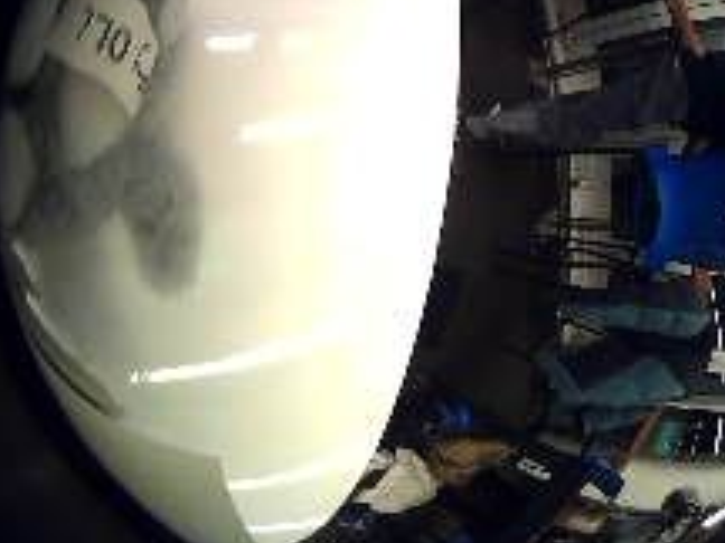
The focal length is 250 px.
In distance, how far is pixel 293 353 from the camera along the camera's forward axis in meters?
0.11

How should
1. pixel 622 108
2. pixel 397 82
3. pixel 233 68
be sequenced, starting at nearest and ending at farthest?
1. pixel 233 68
2. pixel 397 82
3. pixel 622 108

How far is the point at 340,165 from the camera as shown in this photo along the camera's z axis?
0.310 ft

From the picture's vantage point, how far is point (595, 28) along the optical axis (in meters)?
0.67

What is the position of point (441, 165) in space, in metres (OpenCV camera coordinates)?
(0.037, -0.050, 0.109)

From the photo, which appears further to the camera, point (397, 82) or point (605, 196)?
point (605, 196)

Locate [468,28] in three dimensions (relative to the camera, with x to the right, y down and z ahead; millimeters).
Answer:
(457, -1194, 765)

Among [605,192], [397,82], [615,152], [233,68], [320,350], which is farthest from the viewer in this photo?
[605,192]

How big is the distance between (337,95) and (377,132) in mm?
23

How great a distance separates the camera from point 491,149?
40.49 inches

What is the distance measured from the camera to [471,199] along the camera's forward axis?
1055 millimetres

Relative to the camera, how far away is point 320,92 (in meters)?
0.08

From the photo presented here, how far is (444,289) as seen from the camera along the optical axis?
2.821 feet

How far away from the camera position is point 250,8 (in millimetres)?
59

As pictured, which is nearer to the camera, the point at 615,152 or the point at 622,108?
the point at 622,108

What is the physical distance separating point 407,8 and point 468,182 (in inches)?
42.80

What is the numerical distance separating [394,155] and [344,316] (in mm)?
73

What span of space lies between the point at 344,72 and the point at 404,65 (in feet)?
0.10

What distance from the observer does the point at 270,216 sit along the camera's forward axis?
92 millimetres

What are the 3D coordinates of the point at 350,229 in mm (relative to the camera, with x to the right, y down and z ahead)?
(-5, -16, 104)

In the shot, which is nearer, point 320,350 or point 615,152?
point 320,350

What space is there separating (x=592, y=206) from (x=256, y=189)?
2.23 metres

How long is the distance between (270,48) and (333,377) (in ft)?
0.45
